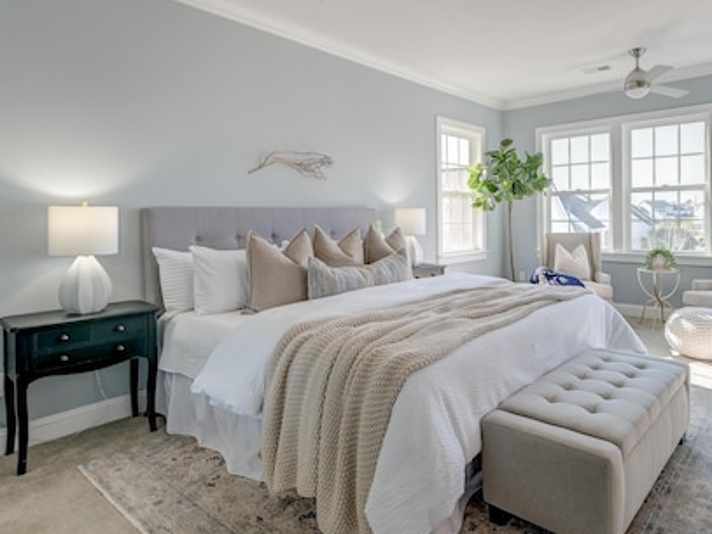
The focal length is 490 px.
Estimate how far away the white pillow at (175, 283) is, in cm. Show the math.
Opposite edges: (171, 249), (180, 312)
Real size ≈ 40.0 cm
Size in the image = √((180 − 171)² + (312 − 249)²) = 64 px
Distance from the camera = focal length × real size / size in the image = 490 × 40.0 / 64 = 306.2 cm
